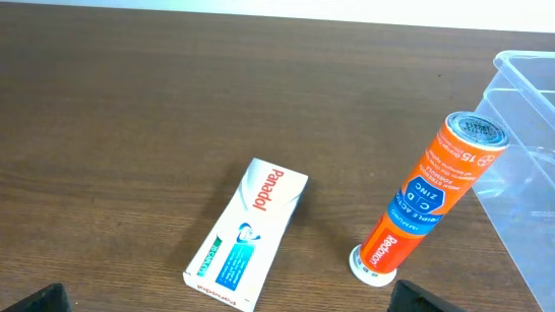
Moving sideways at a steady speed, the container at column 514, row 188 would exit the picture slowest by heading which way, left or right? left
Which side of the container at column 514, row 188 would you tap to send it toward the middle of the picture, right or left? right
